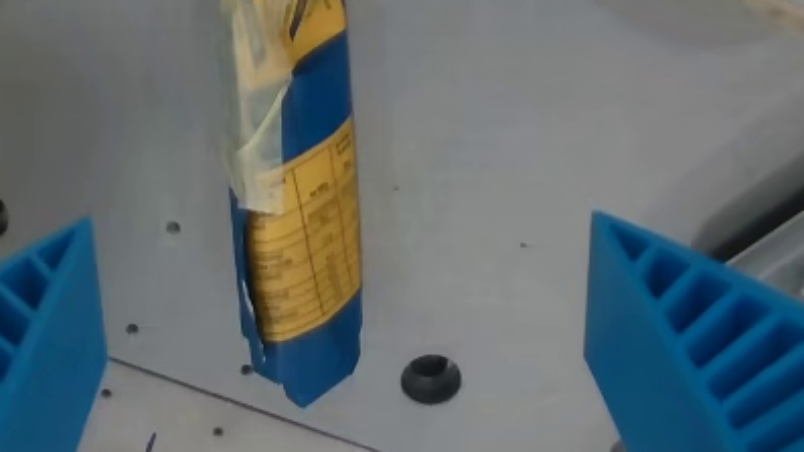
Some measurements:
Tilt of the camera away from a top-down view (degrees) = 25
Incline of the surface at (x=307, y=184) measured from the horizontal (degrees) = 46
